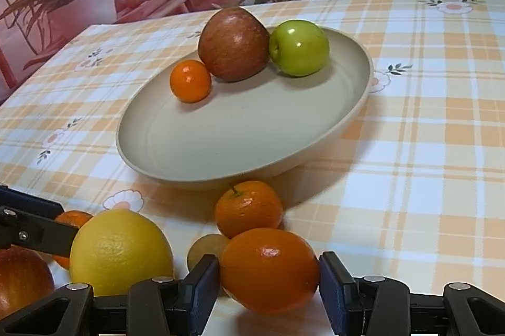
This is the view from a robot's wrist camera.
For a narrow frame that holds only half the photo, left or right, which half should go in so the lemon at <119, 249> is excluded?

right

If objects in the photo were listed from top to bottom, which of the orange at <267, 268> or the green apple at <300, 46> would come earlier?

the green apple

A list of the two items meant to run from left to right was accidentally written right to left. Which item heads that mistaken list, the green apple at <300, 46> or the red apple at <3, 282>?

the green apple

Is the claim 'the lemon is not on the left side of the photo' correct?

no

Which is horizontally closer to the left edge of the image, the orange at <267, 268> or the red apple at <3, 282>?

the red apple

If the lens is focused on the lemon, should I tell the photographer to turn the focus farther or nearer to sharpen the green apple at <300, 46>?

farther

